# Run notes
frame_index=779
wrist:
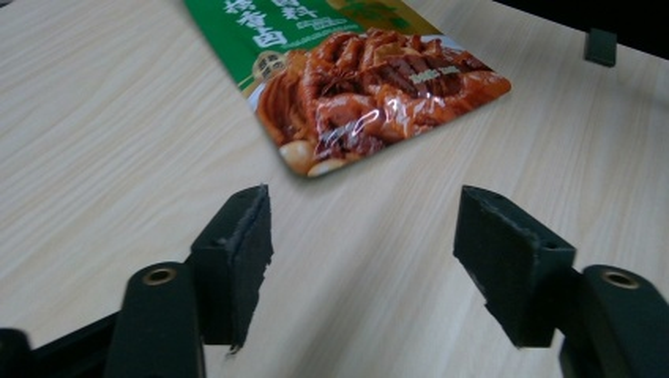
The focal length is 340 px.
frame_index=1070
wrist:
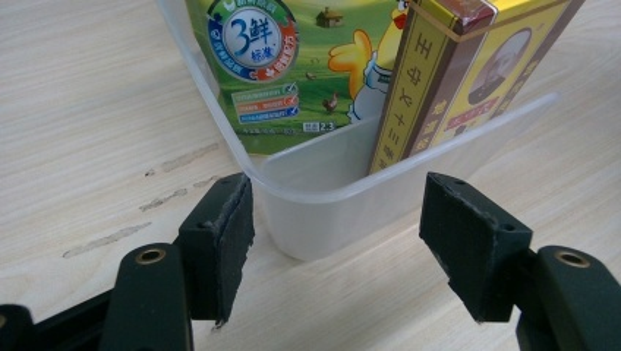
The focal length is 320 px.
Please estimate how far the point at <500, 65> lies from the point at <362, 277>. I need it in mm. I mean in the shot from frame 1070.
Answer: 122 mm
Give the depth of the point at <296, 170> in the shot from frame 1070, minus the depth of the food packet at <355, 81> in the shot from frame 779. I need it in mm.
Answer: -45 mm
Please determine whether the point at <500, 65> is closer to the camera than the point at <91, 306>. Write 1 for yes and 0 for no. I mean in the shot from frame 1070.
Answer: 0
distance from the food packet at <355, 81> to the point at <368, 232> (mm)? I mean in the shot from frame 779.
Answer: 100 mm
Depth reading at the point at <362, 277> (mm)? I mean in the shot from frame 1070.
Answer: 176 mm
